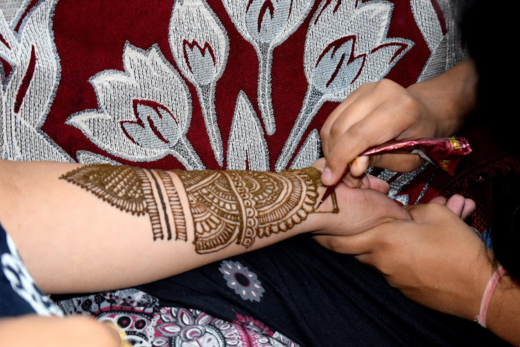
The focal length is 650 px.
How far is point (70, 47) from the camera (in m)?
0.576
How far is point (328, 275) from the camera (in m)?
0.566
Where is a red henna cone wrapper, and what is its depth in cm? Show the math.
Pixel: (426, 150)
Opposite edges: (327, 187), (469, 144)
Span in pixels = sqrt((469 - 327)^2 + (187 - 144)^2) = 148 px
Physical span: about 12.7 cm
Distance = focal length * physical span / span in pixels = 650 * 12.7 / 148 = 55.8 cm
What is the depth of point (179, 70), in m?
0.604
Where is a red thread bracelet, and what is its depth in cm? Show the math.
Pixel: (489, 295)
Opposite edges: (478, 323), (500, 265)
Span in pixels = sqrt((500 - 478)^2 + (323 - 265)^2) = 62 px
Physical span: about 5.2 cm
Distance = focal length * physical span / span in pixels = 650 * 5.2 / 62 = 54.5 cm
